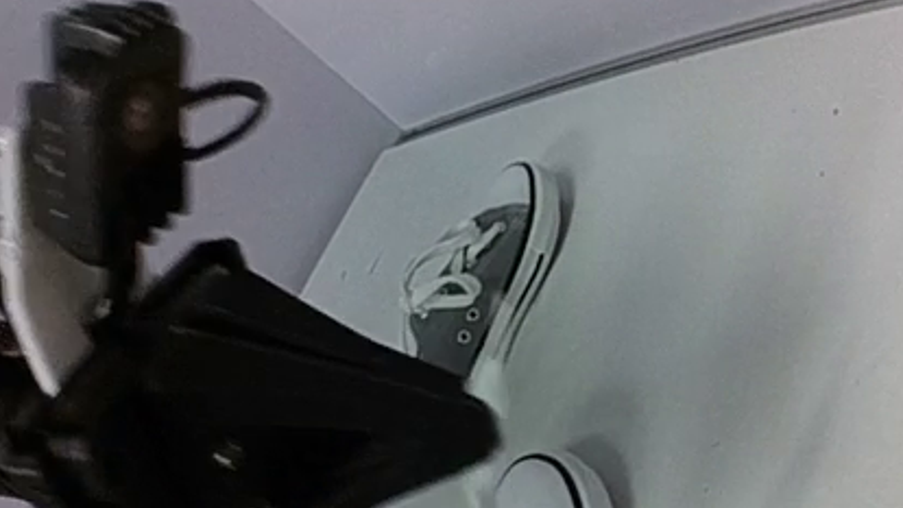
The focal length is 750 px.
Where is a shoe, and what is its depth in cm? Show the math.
Pixel: (472, 288)
Edge pixels: (439, 241), (537, 292)
Span in pixels = √((537 − 439)² + (292 − 241)²) = 110 px
Physical span ≈ 7.9 cm
Depth = focal length × physical span ÷ span in pixels = 750 × 7.9 ÷ 110 = 53.9 cm
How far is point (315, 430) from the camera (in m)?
0.177
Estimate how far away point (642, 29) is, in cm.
65.6
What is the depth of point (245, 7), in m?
0.822
